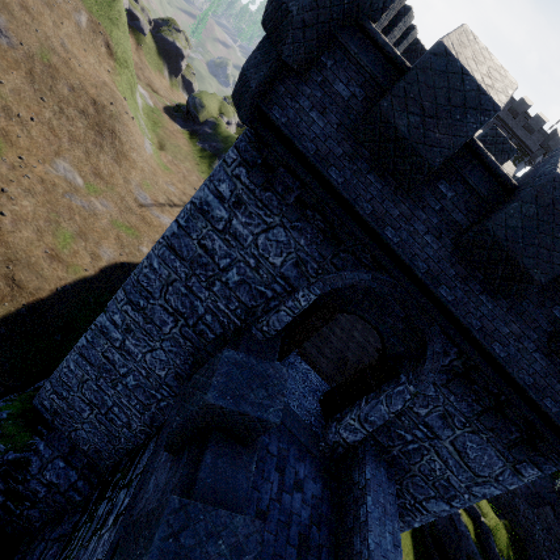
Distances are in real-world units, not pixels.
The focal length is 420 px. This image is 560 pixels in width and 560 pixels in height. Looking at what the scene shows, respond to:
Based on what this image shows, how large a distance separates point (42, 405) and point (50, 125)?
62.9 feet

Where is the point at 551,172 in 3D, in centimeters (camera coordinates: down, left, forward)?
(-160, -404, 615)

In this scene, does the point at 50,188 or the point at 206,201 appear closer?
the point at 206,201

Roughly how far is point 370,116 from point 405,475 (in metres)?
8.30

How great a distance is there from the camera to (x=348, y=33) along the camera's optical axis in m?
6.76

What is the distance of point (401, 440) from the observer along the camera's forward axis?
977cm

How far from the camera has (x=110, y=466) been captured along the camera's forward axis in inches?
544

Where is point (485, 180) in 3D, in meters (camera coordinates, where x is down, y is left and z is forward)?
(-1.65, -3.41, 6.87)

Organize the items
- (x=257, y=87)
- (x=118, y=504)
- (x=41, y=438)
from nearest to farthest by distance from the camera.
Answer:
(x=257, y=87)
(x=118, y=504)
(x=41, y=438)

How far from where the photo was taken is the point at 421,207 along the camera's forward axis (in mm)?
7347

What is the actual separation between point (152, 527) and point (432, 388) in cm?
621

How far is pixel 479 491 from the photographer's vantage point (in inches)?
377

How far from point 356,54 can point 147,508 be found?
850 cm

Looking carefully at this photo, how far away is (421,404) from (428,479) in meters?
2.14

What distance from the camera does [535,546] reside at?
82.7 ft

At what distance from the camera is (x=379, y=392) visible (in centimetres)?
999

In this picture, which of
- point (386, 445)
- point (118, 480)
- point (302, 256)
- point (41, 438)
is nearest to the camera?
point (302, 256)

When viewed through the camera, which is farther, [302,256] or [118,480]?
[118,480]

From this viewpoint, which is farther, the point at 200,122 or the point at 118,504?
the point at 200,122

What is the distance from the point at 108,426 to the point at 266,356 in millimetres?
6775

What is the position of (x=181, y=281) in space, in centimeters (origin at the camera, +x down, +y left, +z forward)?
(3, 237, 1022)

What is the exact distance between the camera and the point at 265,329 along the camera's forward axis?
969cm

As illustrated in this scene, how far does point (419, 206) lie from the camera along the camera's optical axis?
7.36 m
